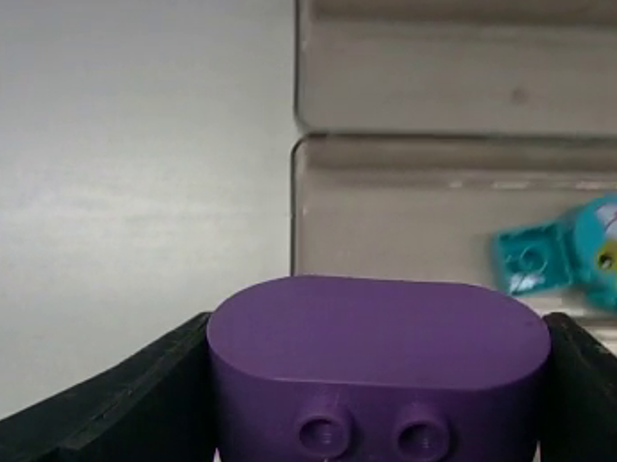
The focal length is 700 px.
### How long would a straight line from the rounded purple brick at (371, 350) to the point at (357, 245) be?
About 9.1 inches

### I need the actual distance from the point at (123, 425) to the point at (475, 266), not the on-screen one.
About 10.6 inches

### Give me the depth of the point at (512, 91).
About 13.9 inches

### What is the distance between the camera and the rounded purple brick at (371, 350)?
About 4.5 inches

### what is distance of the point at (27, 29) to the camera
About 14.1 inches

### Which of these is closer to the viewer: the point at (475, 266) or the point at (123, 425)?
The point at (123, 425)

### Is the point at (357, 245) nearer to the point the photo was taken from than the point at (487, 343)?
Nope

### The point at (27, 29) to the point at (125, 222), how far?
About 4.2 inches

